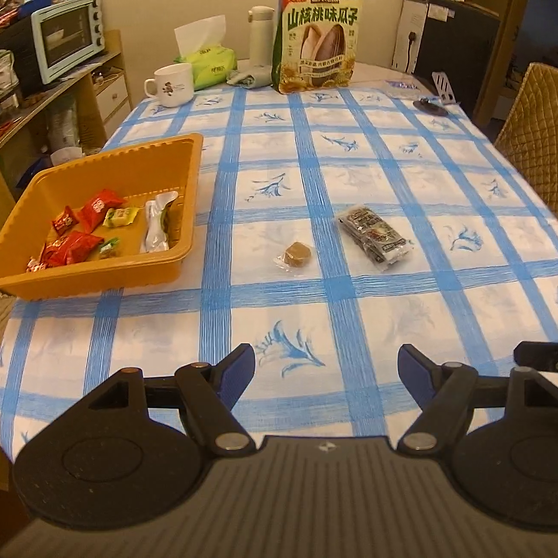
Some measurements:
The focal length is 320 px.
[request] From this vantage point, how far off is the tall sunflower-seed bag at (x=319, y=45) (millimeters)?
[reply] 562 millimeters
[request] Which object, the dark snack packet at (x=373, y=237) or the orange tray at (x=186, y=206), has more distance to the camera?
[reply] the dark snack packet
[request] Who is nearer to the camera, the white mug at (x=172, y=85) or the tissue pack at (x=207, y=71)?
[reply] the white mug
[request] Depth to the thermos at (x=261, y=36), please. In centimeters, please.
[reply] 67.9 centimeters
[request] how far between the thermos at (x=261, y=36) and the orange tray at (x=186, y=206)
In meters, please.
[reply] 0.704 meters
